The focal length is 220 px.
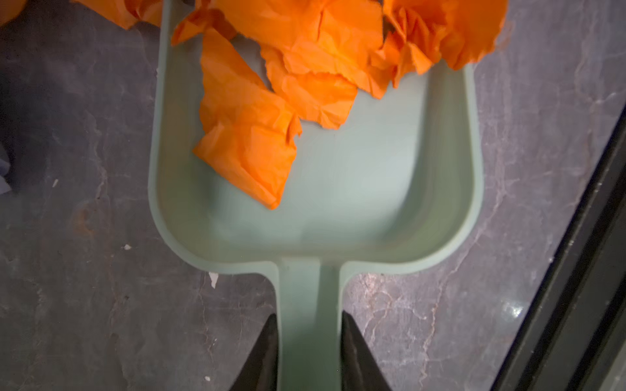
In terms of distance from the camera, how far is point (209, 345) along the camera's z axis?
5.47 inches

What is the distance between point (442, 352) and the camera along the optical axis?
138 mm

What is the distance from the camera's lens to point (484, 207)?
12.7 centimetres

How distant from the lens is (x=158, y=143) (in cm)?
9.6

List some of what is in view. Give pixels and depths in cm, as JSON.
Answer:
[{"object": "mint-green dustpan", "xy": [356, 189], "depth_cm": 11.9}]

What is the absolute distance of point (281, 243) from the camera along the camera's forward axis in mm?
121

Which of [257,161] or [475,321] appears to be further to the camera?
[475,321]

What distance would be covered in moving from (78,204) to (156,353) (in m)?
0.098

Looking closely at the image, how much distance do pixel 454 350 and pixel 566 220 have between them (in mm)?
98

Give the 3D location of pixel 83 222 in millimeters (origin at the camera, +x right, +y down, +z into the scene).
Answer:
(-136, 13, 130)

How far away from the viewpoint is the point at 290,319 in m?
0.081

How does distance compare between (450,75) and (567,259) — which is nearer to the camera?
(450,75)

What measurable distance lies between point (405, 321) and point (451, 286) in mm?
35

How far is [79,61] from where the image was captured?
0.120 meters

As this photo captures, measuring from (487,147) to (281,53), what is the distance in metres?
0.120

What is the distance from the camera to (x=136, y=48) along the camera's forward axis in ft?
0.390

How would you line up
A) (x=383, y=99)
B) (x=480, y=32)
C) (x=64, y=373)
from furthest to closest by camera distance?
(x=64, y=373)
(x=383, y=99)
(x=480, y=32)

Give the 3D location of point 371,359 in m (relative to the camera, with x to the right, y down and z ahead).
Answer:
(0.019, 0.047, 0.069)
